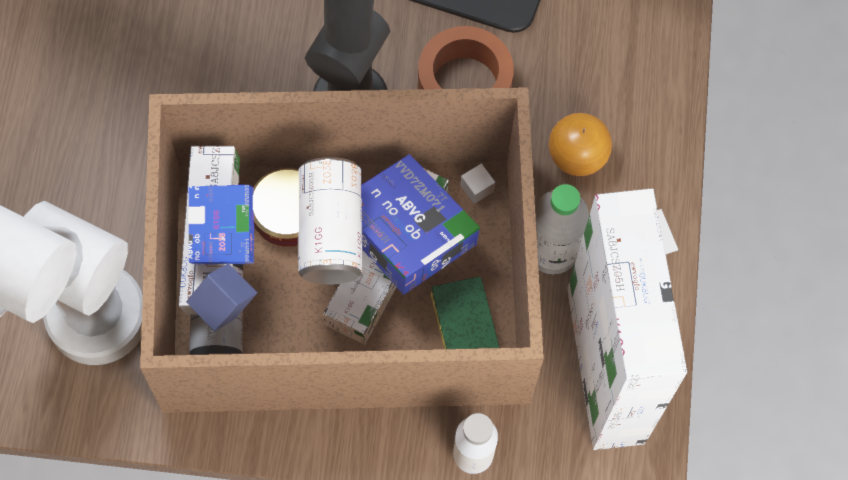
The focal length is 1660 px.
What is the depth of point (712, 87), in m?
2.805
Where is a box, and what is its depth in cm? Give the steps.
Location: (221, 224)
Endpoints: (221, 185), (221, 263)
Apparent size = 263 - 185 = 78 px
True size: about 8.2 cm
Depth = focal length * true size / apparent size = 1660 * 8.2 / 78 = 174.5 cm
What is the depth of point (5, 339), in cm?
183.0
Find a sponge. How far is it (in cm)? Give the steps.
Location: (464, 315)
Endpoints: (438, 323), (489, 311)
Apparent size = sqrt((489 - 438)^2 + (323 - 311)^2) = 52 px
True size: about 5.8 cm
Depth = focal length * true size / apparent size = 1660 * 5.8 / 52 = 185.2 cm
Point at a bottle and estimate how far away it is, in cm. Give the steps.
Location: (475, 443)
Endpoints: (455, 439), (495, 447)
Apparent size = sqrt((495 - 455)^2 + (447 - 439)^2) = 41 px
True size: about 4.1 cm
Depth = focal length * true size / apparent size = 1660 * 4.1 / 41 = 166.0 cm
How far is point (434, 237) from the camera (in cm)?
177.7
